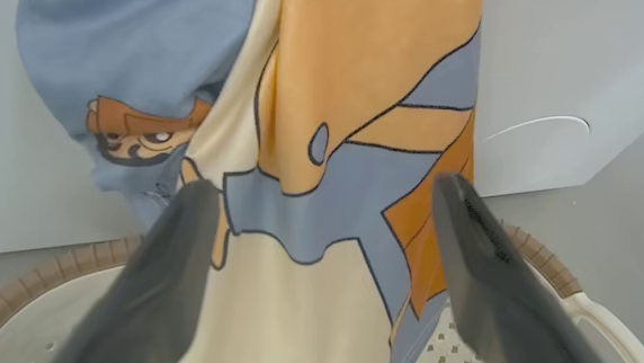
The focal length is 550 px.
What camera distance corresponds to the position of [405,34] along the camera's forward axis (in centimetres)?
16.9

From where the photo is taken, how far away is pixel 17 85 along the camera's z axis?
0.206 metres

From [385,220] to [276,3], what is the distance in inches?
3.53

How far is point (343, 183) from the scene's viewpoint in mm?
179

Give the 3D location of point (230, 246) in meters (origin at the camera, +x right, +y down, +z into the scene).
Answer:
(-0.028, 0.019, 0.171)

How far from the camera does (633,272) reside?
0.442 m

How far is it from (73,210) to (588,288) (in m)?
0.363

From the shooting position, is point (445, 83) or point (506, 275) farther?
point (445, 83)

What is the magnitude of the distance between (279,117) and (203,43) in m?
0.030

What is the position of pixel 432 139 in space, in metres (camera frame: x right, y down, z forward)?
(0.039, -0.015, 0.194)

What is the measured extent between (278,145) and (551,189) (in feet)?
1.205

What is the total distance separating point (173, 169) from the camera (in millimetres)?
162

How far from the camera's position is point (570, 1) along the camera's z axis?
0.243m

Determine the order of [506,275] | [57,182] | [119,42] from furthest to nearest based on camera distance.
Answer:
[57,182]
[119,42]
[506,275]

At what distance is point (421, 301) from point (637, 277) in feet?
0.943

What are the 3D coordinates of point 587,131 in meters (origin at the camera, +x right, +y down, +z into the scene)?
(0.189, -0.035, 0.385)

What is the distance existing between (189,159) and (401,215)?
0.263ft

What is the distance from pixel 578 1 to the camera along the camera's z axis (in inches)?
9.62

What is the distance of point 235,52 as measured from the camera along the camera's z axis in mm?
147

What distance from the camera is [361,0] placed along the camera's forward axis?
0.154 metres

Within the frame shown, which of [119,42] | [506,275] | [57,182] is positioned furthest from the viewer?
[57,182]

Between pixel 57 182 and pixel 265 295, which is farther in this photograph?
pixel 57 182
